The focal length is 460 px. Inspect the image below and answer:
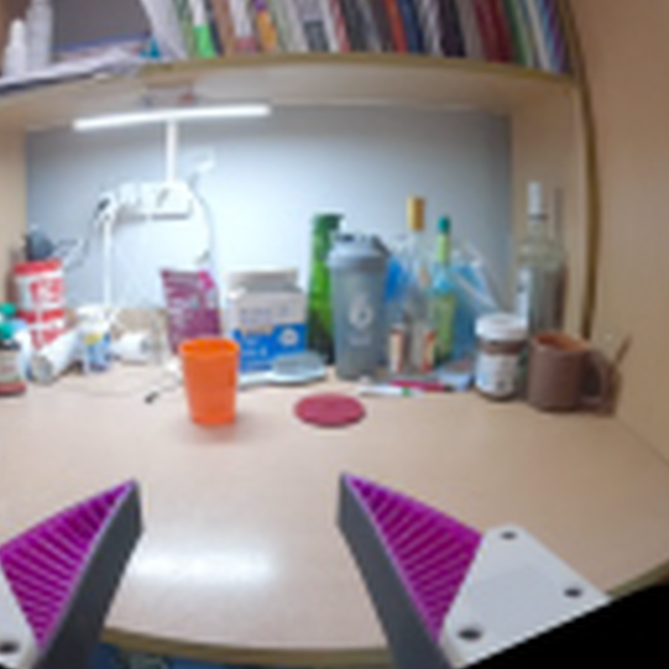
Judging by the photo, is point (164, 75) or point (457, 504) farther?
point (164, 75)

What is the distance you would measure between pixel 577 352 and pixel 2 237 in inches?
38.68

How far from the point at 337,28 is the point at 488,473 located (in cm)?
59.0

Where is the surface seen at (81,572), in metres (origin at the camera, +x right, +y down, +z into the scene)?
(-0.055, 0.057, 0.083)

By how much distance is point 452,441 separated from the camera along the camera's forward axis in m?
0.521

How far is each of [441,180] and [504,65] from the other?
42.4 centimetres

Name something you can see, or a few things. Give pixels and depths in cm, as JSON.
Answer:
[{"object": "orange cup", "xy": [211, 378], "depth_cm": 52.5}, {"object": "worktop", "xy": [227, 520], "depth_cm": 36.5}]

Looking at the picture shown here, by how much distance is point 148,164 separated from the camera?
857 millimetres

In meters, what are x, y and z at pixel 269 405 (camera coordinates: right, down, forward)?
(-0.087, 0.097, 0.617)

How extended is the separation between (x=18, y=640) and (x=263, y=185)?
93.3 centimetres

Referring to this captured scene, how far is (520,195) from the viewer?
81.0 cm

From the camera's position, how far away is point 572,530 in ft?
1.114

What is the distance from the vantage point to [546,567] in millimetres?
84

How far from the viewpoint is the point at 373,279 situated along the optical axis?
0.659m

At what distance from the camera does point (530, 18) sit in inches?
19.99

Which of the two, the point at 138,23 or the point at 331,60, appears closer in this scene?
the point at 331,60

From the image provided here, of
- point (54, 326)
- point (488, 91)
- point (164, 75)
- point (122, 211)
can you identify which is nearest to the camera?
point (164, 75)

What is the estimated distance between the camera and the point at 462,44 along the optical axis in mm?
533
